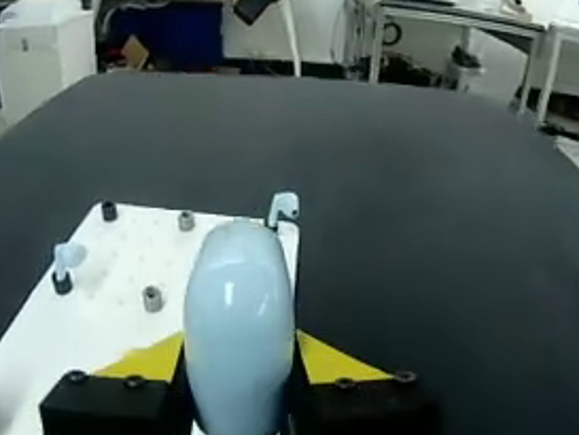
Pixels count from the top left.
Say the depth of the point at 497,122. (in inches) 22.5 inches.
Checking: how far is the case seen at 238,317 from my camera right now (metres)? 0.080 metres.
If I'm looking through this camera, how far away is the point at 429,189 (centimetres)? 40.4 centimetres.
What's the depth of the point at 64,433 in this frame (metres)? 0.066 metres.
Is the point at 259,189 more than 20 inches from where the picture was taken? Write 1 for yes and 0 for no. 0
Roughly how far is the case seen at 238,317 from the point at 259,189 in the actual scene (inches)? 12.1 inches.
